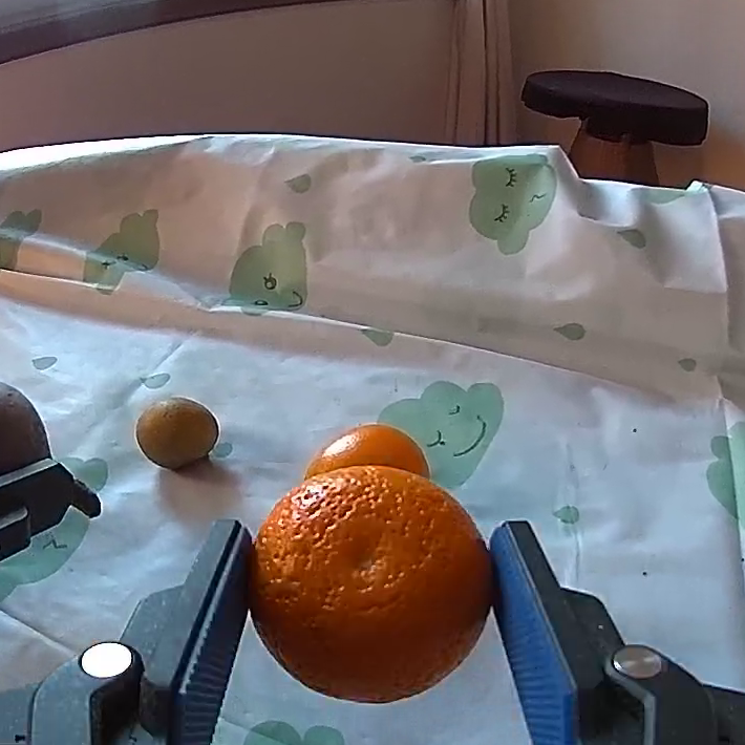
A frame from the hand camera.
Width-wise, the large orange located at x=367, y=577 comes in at 0.042 metres.
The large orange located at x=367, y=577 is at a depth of 0.103 metres.
